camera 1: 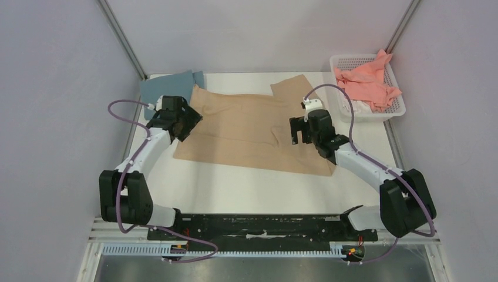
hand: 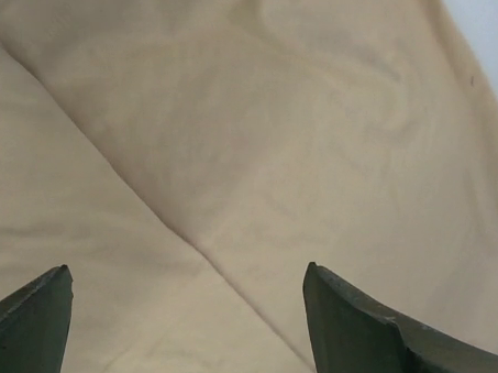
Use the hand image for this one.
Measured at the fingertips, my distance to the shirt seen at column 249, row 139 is 16 cm.
